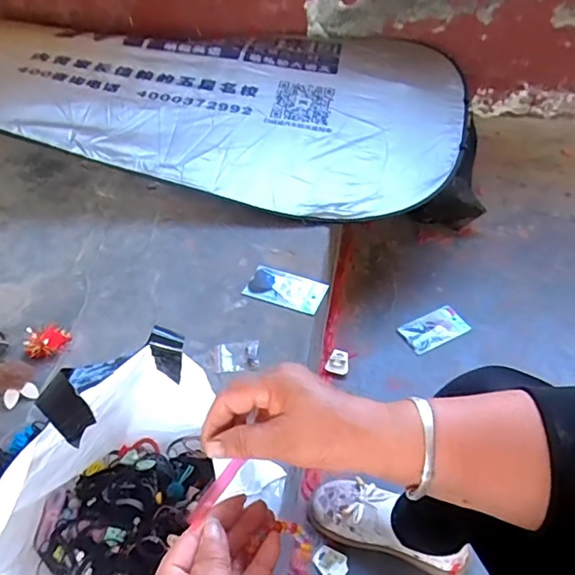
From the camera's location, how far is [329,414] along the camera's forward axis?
31.5 centimetres

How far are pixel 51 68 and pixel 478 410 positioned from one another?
1.342 metres

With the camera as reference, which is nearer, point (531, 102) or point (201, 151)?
point (201, 151)

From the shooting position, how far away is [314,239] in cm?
100.8

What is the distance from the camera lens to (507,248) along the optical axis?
1.249 meters

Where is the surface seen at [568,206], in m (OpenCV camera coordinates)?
(0.737, -0.212, 1.326)

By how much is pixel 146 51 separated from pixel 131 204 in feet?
1.678

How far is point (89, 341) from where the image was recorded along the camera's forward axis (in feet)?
2.750

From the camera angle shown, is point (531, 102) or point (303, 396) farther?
point (531, 102)

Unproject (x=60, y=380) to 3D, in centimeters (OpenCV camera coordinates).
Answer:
(-18.9, 7.7, 42.0)

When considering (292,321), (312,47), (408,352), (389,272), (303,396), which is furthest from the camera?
(312,47)

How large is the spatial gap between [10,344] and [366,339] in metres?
0.663

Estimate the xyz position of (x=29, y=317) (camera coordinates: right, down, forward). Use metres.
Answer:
(-0.448, 0.051, 0.875)

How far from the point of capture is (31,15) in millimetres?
1781

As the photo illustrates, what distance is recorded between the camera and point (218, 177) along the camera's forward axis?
1068 mm

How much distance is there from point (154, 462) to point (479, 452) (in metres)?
0.424

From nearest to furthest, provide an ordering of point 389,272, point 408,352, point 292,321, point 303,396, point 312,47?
1. point 303,396
2. point 292,321
3. point 408,352
4. point 389,272
5. point 312,47

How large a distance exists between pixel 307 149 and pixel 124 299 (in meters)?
0.553

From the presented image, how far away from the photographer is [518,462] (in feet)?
1.029

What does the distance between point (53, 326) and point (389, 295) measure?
27.21 inches

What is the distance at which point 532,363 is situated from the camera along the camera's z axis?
3.288 ft

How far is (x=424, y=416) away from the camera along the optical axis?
12.71 inches

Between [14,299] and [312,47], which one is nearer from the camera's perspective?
[14,299]
